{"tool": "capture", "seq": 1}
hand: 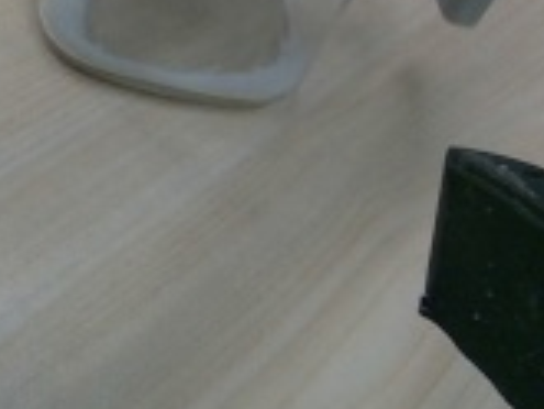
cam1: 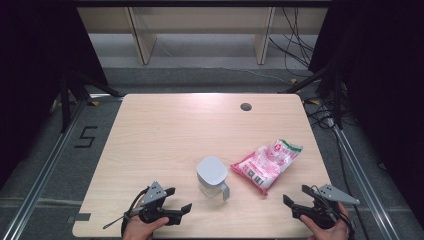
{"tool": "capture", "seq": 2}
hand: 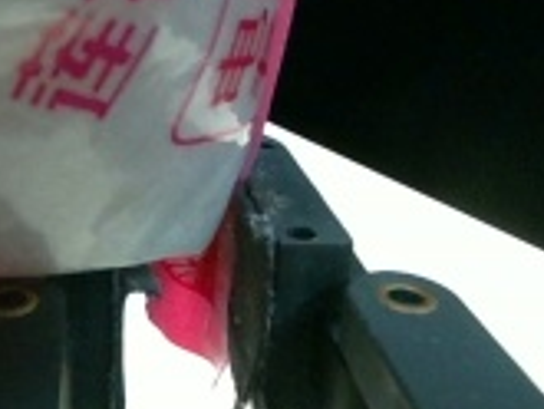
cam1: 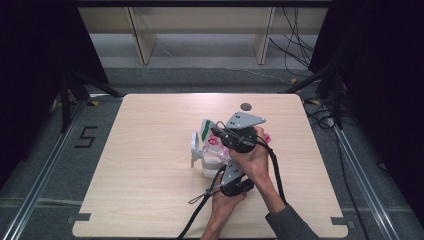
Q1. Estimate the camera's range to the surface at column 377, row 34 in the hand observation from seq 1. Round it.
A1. 22 centimeters

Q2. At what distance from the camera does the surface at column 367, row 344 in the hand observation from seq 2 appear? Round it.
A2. 7 centimeters

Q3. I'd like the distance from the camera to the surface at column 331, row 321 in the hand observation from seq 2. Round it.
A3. 8 centimeters

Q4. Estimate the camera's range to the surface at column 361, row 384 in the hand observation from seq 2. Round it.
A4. 7 centimeters

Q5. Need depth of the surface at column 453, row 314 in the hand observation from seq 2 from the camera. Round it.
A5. 8 centimeters

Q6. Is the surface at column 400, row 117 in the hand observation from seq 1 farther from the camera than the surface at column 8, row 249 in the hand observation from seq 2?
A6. Yes

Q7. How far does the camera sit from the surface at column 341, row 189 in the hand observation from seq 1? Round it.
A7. 18 centimeters

